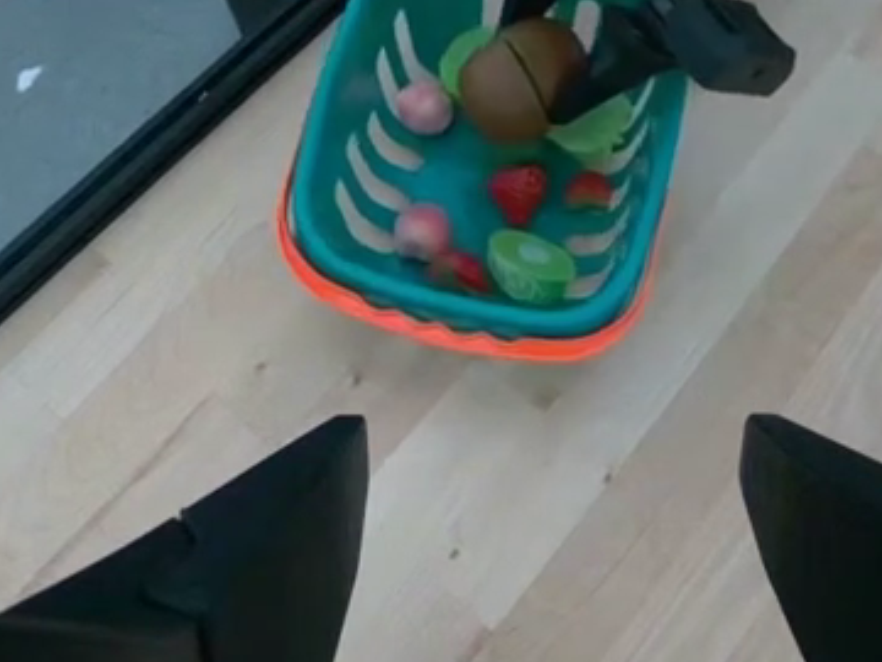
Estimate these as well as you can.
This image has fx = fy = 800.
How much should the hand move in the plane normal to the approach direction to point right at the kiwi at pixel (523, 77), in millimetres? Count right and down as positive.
5, -35

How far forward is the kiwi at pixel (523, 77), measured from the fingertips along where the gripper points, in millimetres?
295

